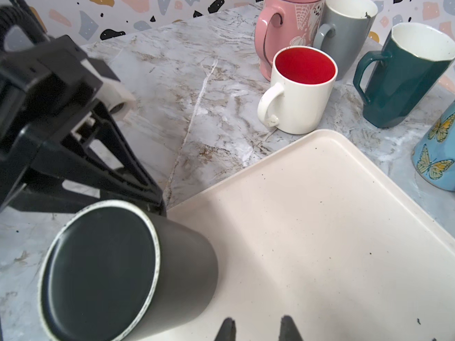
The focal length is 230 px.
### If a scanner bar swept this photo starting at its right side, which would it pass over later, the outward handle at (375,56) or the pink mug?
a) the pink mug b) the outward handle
a

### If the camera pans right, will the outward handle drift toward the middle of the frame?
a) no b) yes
b

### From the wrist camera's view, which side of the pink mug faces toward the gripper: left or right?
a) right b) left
b

